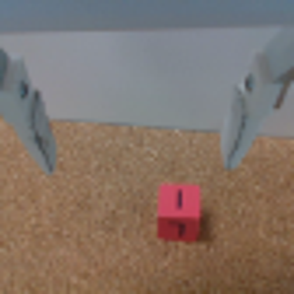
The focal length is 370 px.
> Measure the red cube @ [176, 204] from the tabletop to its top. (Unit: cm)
approximately 3.6 centimeters
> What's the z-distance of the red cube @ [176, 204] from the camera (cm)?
approximately 30.4 centimeters
